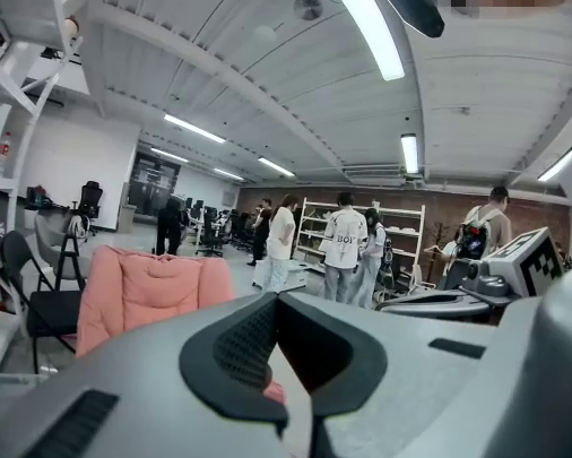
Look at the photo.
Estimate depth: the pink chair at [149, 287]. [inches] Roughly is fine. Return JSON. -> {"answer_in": 24}
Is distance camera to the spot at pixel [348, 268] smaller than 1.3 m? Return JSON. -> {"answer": false}
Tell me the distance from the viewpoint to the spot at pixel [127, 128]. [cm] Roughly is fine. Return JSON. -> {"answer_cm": 267}
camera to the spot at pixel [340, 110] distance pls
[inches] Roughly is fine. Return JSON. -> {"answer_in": 83}
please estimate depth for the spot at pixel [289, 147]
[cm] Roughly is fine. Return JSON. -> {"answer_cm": 370}
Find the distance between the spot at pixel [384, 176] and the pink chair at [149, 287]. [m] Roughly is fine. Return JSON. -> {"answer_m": 4.36}
